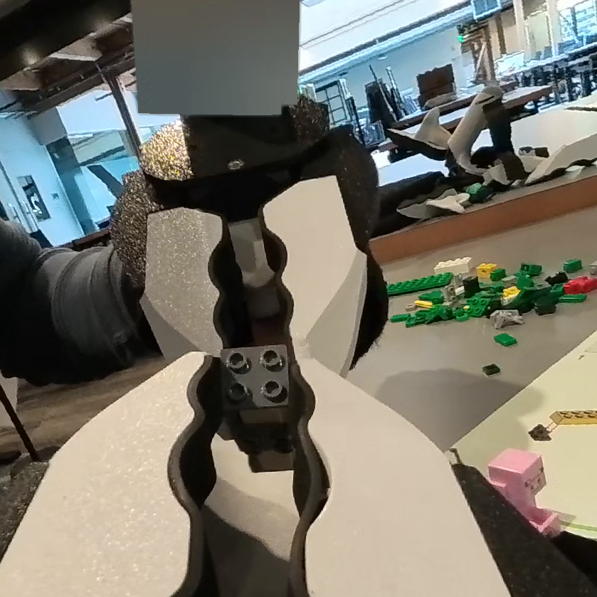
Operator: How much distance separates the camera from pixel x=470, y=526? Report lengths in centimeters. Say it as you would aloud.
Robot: eight centimetres
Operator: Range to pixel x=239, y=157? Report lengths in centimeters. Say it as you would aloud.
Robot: twenty-two centimetres
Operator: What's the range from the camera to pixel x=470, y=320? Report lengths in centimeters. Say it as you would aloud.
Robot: forty-six centimetres
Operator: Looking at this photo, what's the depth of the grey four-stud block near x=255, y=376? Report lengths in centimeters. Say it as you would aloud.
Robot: thirteen centimetres
